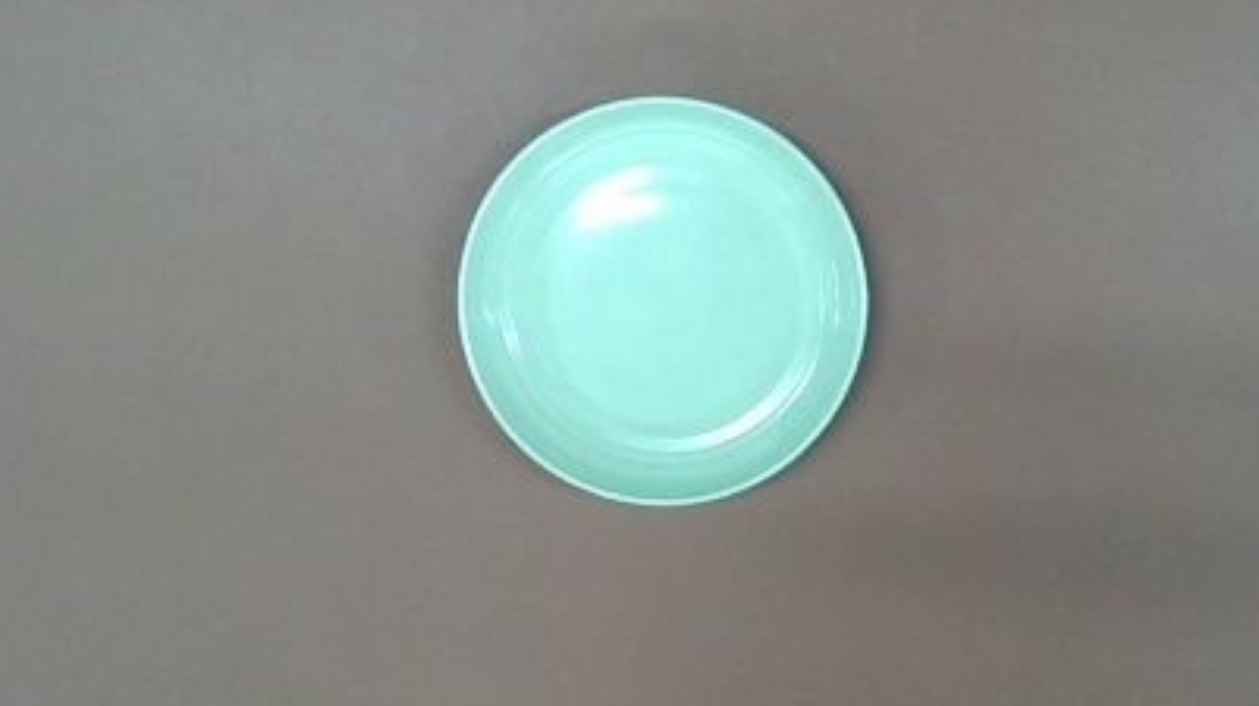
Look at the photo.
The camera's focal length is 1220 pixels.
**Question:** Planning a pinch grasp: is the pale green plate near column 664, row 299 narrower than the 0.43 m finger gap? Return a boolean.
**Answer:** true

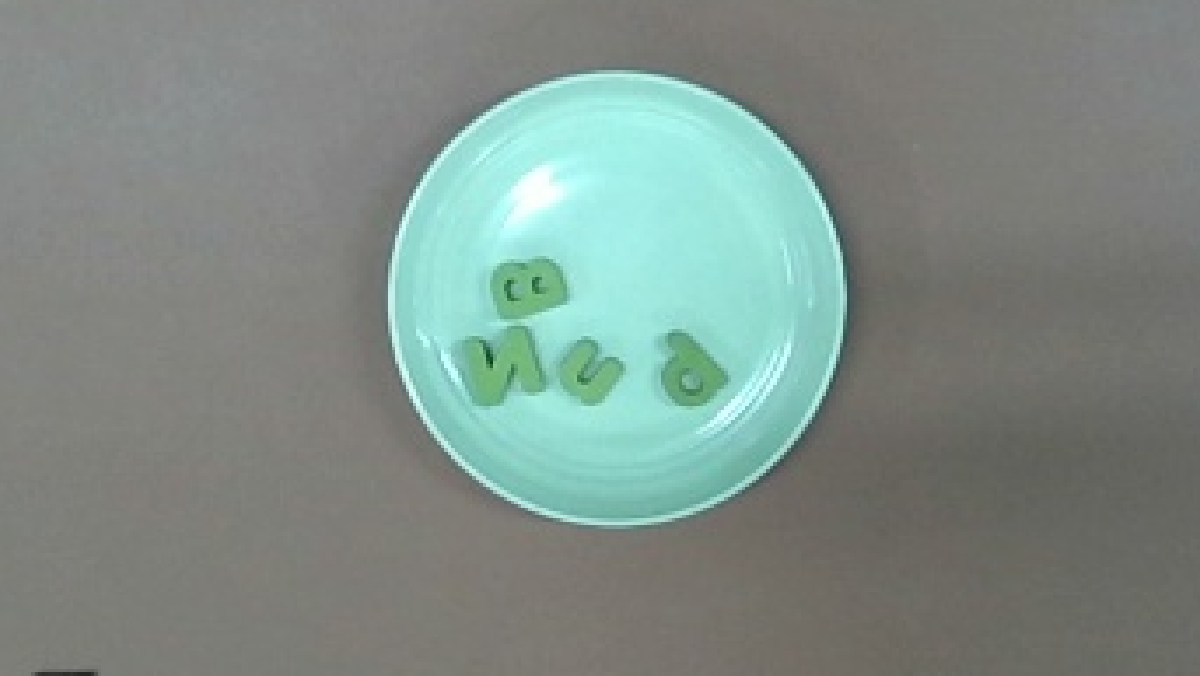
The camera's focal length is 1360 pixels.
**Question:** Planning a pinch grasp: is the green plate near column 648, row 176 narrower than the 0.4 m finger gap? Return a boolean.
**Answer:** true

